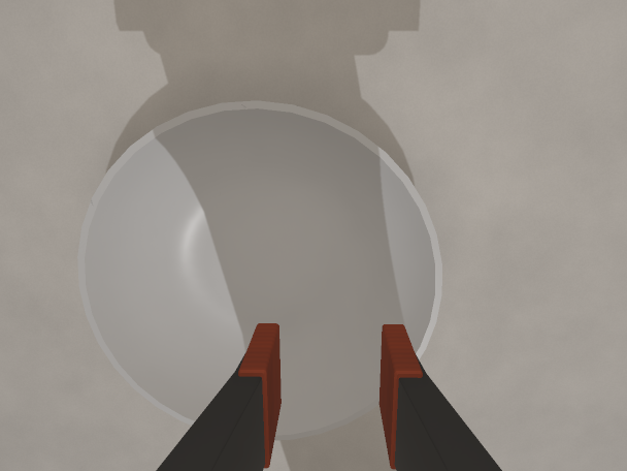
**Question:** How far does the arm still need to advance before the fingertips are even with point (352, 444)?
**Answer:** 10.1cm

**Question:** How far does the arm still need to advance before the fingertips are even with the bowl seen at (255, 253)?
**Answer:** 9.2cm

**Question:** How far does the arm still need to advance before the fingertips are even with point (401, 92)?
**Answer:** 9.5cm

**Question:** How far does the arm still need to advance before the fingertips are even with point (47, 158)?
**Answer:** 9.4cm

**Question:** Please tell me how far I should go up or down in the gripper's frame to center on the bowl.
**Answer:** up: 0.5cm

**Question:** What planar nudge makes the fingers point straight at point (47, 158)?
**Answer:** left: 13.9cm / up: 5.3cm

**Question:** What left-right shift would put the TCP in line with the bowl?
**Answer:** left: 3.9cm

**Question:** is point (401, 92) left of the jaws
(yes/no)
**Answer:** no

